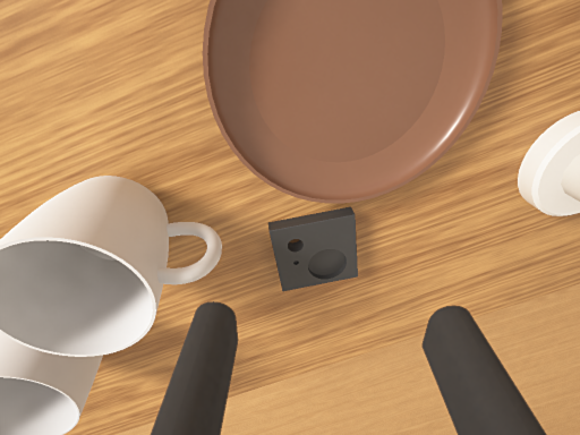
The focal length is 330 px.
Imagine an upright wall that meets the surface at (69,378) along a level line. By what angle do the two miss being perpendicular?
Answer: ~90°.
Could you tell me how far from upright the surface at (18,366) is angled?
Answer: ~0°.
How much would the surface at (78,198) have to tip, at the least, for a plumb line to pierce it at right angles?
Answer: ~85°.
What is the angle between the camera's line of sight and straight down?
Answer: ~33°.
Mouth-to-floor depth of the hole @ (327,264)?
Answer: ~6 mm.
